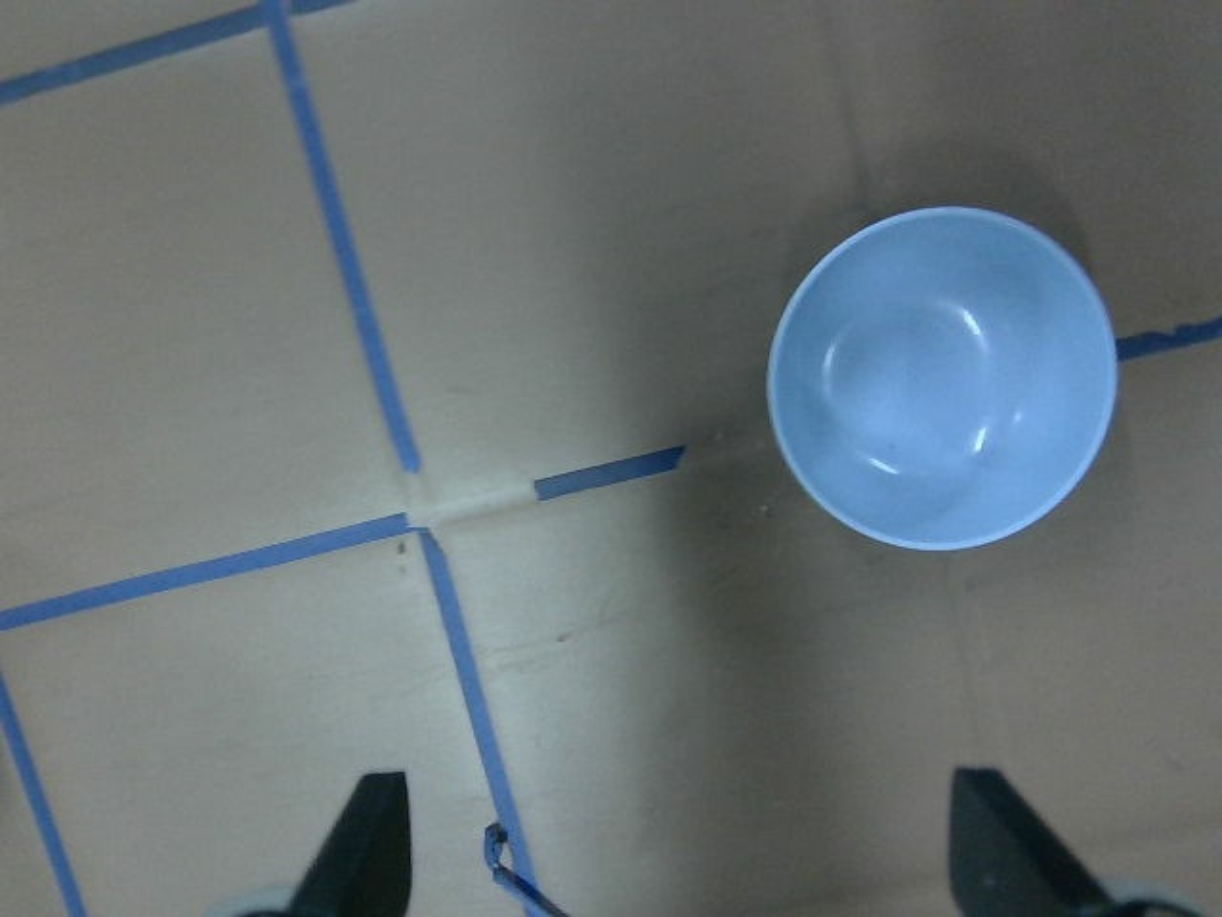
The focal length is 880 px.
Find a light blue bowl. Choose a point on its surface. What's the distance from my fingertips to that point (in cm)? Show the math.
Where the fingertips would meet: pixel (684, 779), depth ≈ 16.0 cm
Light blue bowl: pixel (944, 362), depth ≈ 39.7 cm
Ahead = object depth - fingertip depth = 39.7 - 16.0 = 23.7 cm
Right of the fingertips ≈ 13.4 cm
Down from the fingertips ≈ -10.1 cm
Straight-line distance = sqrt(ahead^2 + right^2 + down^2) = sqrt(23.7^2 + 13.4^2 + (-10.1)^2) = 29.0 cm
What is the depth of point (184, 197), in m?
0.411
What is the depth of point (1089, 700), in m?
0.421
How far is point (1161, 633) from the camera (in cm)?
41.5
